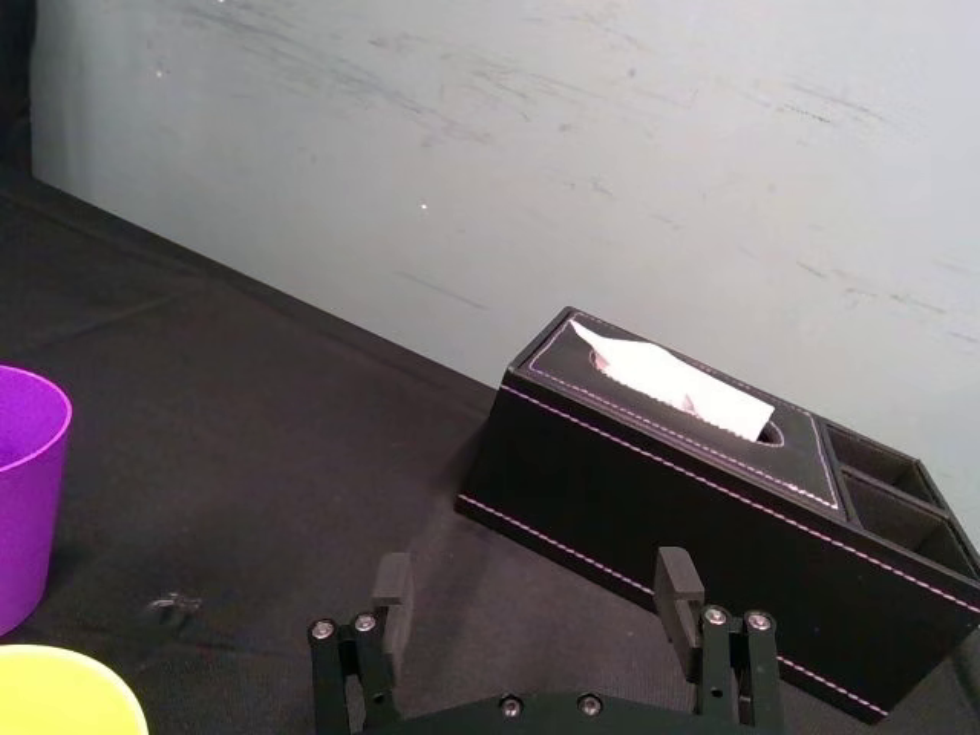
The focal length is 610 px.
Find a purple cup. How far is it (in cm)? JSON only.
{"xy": [35, 406], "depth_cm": 21.1}
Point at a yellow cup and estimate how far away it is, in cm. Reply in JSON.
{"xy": [55, 689], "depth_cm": 13.4}
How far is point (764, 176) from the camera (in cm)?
58.8
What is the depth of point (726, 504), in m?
0.28
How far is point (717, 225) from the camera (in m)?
0.62
